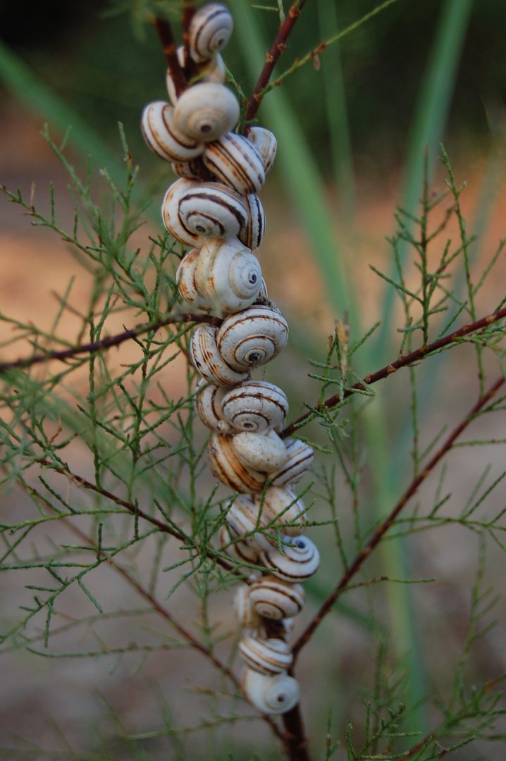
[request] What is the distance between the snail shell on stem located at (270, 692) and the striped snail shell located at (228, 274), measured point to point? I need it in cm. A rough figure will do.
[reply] 9cm.
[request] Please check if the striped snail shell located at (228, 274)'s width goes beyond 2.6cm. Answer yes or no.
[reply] No.
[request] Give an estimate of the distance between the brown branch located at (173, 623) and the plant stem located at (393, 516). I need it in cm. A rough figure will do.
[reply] 6cm.
